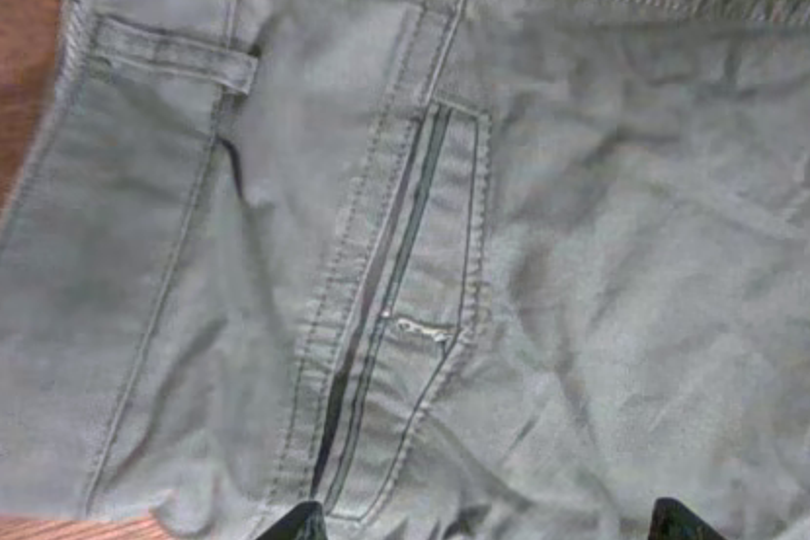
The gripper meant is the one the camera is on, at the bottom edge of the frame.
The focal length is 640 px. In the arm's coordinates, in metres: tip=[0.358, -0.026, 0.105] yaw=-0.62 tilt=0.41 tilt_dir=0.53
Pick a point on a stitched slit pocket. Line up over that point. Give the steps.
Stitched slit pocket: pixel (399, 310)
Spot straight below the gripper: (432, 394)
Error right in the image ≈ -0.010 m
Error up in the image ≈ 0.026 m
Image right, in the arm's axes = (cos(yaw), sin(yaw)) = (cos(-0.62), sin(-0.62)) = (0.814, -0.581)
Image up, in the arm's axes = (-sin(yaw), cos(yaw)) = (0.581, 0.814)
Move = error right × image right + error up × image up = -0.010 × (0.814, -0.581) + 0.026 × (0.581, 0.814) = (0.007, 0.027) m
Target = tip + move = (0.358, -0.026) + (0.007, 0.027) = (0.365, 0.001) m
Distance to move = √(0.007² + 0.027²) = 0.028 m
Already lined up (within 0.02 m)? 0.028 ≥ 0.02, so no
